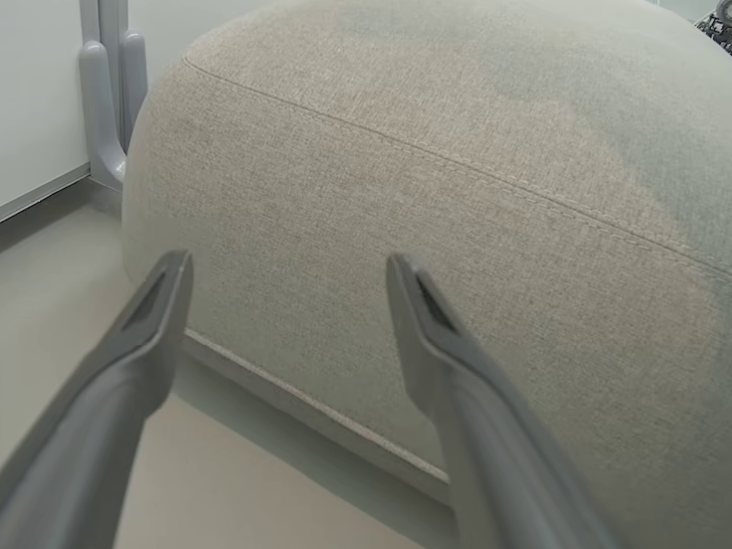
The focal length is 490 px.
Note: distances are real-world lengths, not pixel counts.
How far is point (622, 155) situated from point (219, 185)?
0.25 meters

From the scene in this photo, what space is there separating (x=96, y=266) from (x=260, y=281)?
0.35 metres

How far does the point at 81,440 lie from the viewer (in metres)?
0.06

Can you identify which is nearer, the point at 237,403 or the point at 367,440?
the point at 367,440

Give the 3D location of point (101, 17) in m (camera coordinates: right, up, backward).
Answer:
(-0.318, 0.317, -0.522)

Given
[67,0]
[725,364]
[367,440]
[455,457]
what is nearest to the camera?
[455,457]

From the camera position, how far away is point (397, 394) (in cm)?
34.9

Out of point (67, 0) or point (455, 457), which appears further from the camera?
point (67, 0)

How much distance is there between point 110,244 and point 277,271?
0.40 metres

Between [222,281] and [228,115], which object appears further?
[222,281]

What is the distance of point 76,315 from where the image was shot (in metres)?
0.51

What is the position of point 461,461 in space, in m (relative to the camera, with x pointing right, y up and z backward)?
(0.014, -0.028, -0.079)

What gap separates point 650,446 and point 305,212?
0.24 meters

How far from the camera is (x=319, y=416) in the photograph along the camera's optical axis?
1.327 feet

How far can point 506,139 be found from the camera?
0.30 m

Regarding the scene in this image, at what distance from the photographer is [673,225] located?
286 mm

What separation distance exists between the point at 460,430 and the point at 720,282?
0.26 m

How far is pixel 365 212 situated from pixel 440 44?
0.16 m

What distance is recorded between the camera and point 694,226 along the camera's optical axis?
0.29 m

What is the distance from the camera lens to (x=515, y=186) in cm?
28.7

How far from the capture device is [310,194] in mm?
299

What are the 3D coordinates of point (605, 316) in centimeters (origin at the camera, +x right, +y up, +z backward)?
(12.6, -2.2, -28.4)

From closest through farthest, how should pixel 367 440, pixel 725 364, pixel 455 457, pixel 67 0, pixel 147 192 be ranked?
pixel 455 457, pixel 725 364, pixel 147 192, pixel 367 440, pixel 67 0
